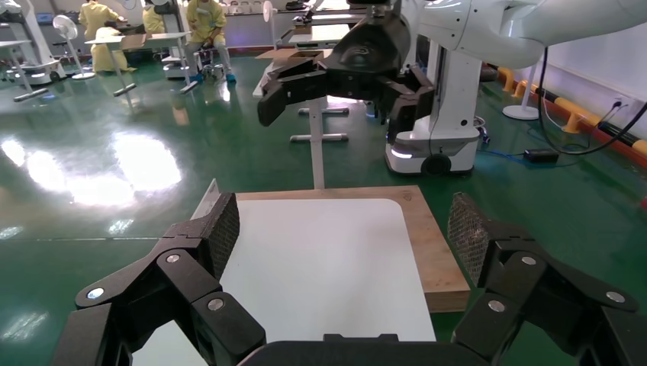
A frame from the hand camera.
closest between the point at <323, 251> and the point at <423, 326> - the point at <423, 326>
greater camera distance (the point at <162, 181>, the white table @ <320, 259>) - the point at <162, 181>
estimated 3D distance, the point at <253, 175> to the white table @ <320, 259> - 2.14 meters
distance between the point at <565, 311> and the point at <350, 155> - 2.92 meters
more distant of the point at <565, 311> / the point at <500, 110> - the point at <500, 110>
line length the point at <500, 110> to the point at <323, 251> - 3.77 meters
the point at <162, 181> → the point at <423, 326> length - 2.63 meters
